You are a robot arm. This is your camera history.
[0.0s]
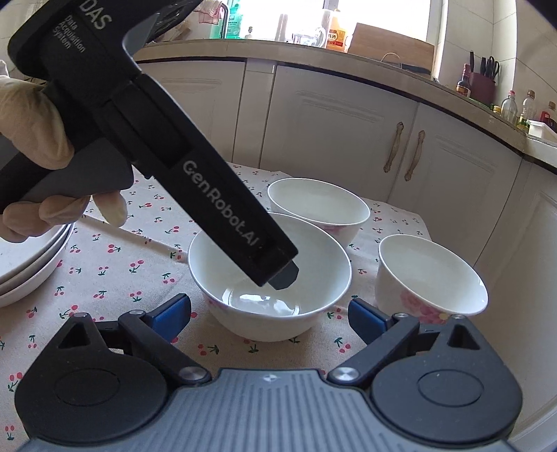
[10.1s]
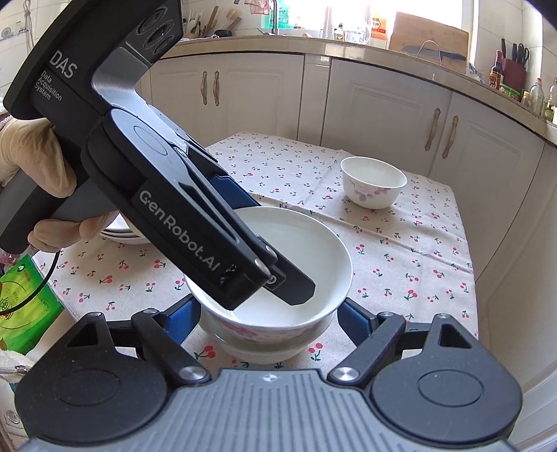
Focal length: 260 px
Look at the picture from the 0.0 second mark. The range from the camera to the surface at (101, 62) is 5.5 cm.
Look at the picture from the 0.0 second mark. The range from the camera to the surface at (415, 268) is 22.7 cm.
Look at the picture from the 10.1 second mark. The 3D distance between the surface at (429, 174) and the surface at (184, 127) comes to 99.1 cm.
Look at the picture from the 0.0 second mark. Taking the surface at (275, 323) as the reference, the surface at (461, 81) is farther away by 55.2 cm.
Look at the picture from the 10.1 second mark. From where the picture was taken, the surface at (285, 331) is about 11.5 cm away.
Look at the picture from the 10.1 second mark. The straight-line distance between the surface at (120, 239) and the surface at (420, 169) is 81.2 cm.
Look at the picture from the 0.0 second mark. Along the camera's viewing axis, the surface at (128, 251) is 22.7 cm out.
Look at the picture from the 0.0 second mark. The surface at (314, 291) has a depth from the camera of 19.2 cm.
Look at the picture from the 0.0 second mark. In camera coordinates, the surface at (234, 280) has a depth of 21.4 cm.
